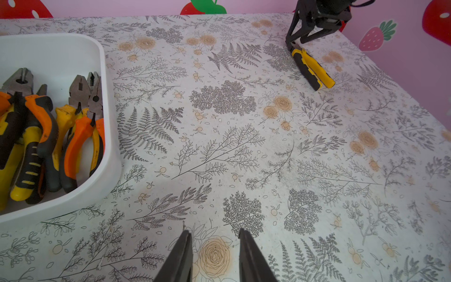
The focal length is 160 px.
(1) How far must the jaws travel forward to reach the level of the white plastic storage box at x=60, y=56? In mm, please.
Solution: About 219 millimetres
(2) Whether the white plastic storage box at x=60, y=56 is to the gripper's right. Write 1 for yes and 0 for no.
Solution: 0
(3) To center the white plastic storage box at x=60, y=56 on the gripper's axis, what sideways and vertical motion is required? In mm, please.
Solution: 251 millimetres left, 95 millimetres up
